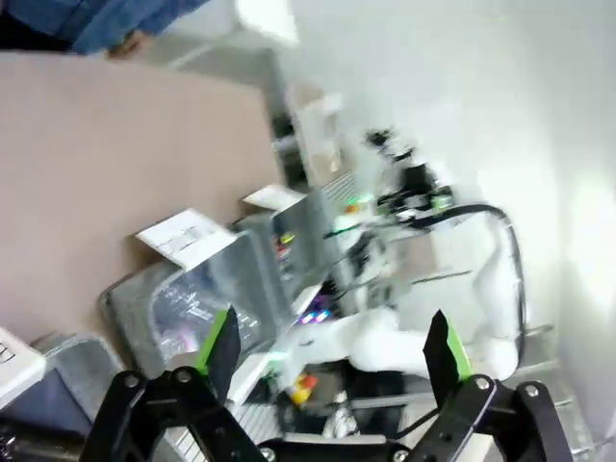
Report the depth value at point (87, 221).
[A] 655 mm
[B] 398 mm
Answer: [B]
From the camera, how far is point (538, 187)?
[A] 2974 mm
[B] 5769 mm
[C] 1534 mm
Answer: [A]
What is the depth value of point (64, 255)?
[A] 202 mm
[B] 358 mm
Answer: [B]
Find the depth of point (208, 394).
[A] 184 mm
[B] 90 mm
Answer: [B]
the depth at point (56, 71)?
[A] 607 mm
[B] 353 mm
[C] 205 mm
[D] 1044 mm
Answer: [B]
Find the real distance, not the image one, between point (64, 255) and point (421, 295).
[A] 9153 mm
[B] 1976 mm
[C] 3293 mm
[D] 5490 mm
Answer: [C]
